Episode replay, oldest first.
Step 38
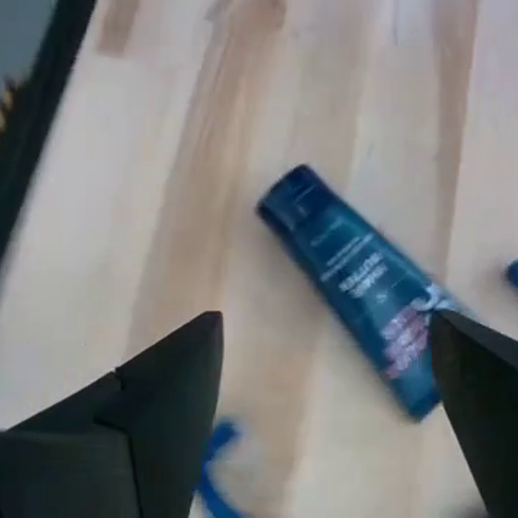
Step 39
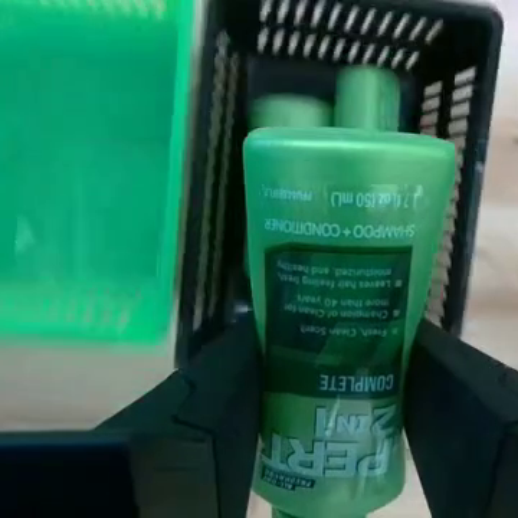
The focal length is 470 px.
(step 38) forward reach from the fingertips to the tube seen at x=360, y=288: 7 centimeters
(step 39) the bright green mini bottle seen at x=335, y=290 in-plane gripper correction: 0 centimeters to the left, then 2 centimeters up
